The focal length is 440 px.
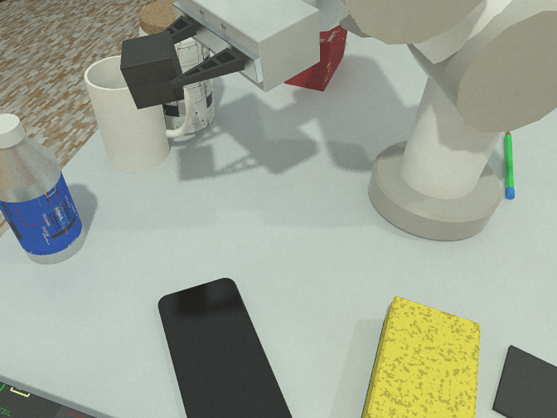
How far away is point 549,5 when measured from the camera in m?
0.318

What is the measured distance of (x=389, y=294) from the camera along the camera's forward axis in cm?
41.7

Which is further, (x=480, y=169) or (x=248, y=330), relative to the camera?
(x=480, y=169)

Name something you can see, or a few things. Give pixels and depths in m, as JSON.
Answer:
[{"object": "pencil", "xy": [509, 167], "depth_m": 0.545}, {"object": "tile", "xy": [540, 389], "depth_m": 0.358}, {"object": "bottle", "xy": [31, 191], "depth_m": 0.355}, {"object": "mug", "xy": [127, 124], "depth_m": 0.471}]

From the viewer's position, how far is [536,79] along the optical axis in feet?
1.150

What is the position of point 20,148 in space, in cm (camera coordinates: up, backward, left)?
(4.9, -34.4, 21.1)

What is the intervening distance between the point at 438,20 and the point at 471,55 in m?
0.046

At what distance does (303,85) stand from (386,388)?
474 millimetres

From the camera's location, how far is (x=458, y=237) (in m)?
0.463

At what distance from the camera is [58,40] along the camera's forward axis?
2.420 meters

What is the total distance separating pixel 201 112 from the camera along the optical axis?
1.838ft

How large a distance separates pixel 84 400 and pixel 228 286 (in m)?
0.148

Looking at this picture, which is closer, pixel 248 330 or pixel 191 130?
pixel 248 330

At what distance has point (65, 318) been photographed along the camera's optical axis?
379 millimetres

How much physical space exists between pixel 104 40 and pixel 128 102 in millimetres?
2316

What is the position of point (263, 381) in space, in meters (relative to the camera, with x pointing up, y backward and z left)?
(-0.135, -0.343, 0.012)

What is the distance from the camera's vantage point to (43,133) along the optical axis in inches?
71.24

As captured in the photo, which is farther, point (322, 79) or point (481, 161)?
point (322, 79)
